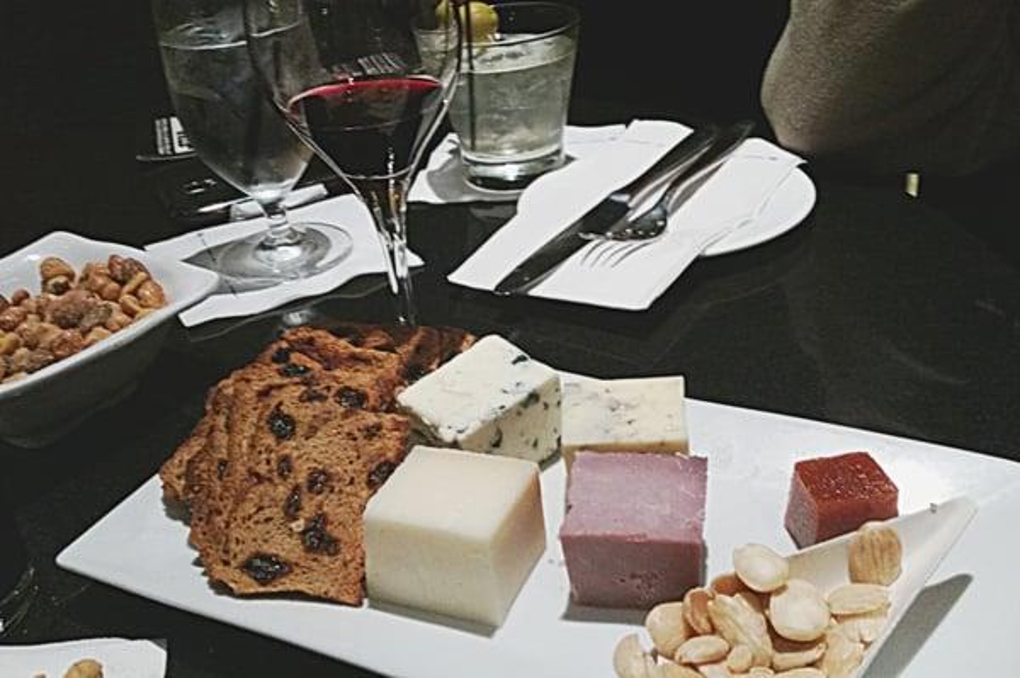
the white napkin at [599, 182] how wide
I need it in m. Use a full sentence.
A grasp on the white napkin at [599, 182] requires a jaw opening of about 0.097 m.
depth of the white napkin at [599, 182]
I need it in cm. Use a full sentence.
The estimated depth of the white napkin at [599, 182] from the camera is 119.7 cm.
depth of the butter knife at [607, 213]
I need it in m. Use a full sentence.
The butter knife at [607, 213] has a depth from the camera of 1.141 m.
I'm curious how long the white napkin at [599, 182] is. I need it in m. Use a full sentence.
The real-world length of the white napkin at [599, 182] comes to approximately 0.221 m.
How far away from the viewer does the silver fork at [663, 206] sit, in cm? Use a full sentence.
The estimated depth of the silver fork at [663, 206] from the camera is 114.4 cm.
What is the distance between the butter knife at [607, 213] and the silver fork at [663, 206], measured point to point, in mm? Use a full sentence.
The distance from the butter knife at [607, 213] to the silver fork at [663, 206] is 34 mm.
